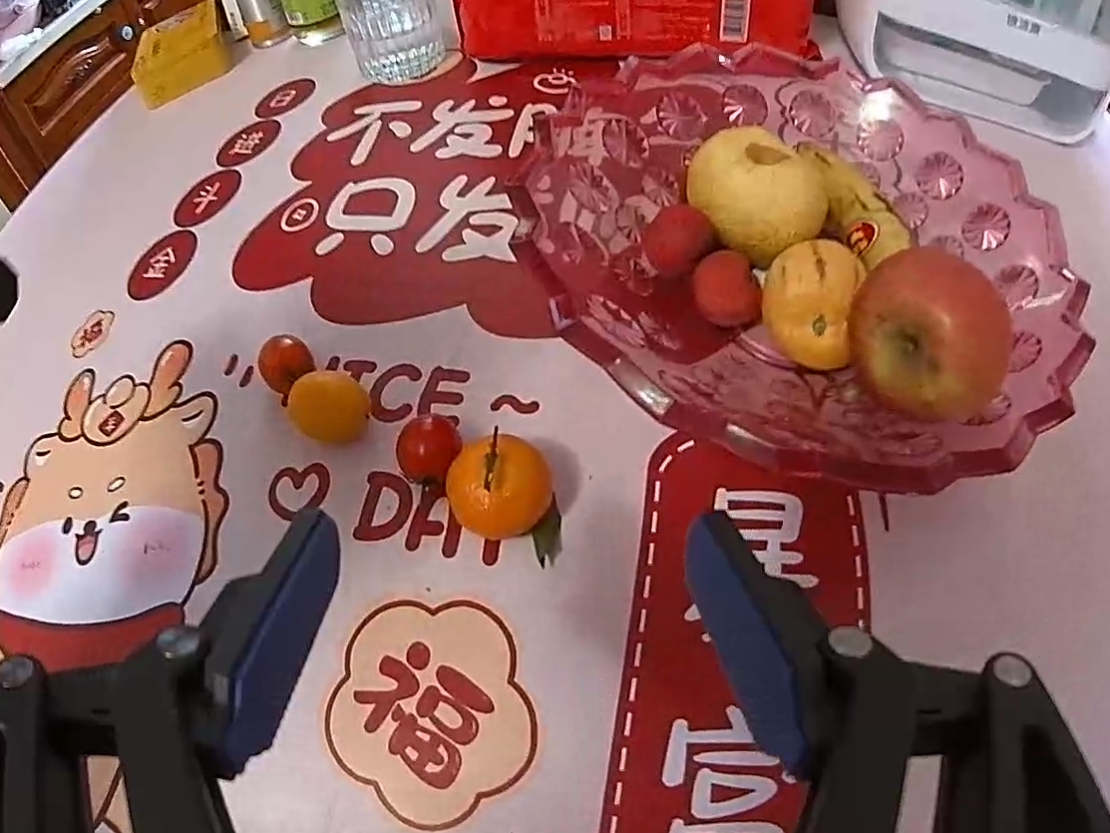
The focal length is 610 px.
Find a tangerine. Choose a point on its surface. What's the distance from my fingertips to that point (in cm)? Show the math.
Where the fingertips would meet: pixel (517, 525), depth ≈ 12.9 cm
Tangerine: pixel (500, 485), depth ≈ 20.9 cm
Forward = object depth - fingertip depth = 20.9 - 12.9 = 8.0 cm
Right of the fingertips ≈ -0.5 cm
Down from the fingertips ≈ 0.8 cm
Straight-line distance = √(forward² + right² + down²) = √(8.0² + (-0.5)² + 0.8²) = 8.1 cm
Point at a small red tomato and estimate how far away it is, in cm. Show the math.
Location: (427, 447)
Edges: (410, 479), (443, 416)
Size in the image = √((443 - 410)² + (479 - 416)²) = 71 px
Physical size ≈ 2.8 cm
Distance = focal length × physical size / size in the image = 610 × 2.8 / 71 = 24.1 cm
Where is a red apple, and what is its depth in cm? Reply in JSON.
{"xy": [930, 332], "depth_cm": 16.9}
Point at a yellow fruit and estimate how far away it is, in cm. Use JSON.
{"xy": [327, 407], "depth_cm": 24.7}
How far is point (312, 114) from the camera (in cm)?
44.4
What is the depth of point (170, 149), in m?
0.46
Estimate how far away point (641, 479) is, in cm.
23.8
